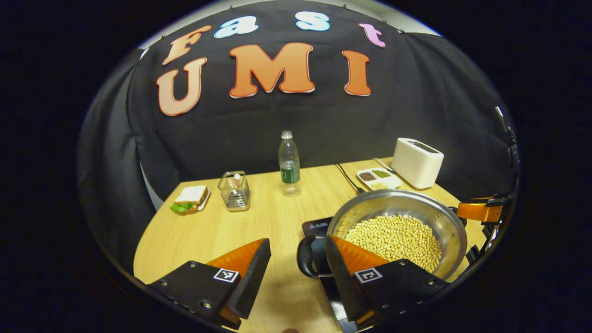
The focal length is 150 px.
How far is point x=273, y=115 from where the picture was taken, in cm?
59.6

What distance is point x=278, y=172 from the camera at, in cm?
64.0

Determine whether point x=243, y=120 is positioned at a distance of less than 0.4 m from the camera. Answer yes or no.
no

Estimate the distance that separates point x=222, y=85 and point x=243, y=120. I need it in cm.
21.2

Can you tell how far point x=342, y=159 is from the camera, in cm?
75.6

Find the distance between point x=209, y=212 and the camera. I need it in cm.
40.6

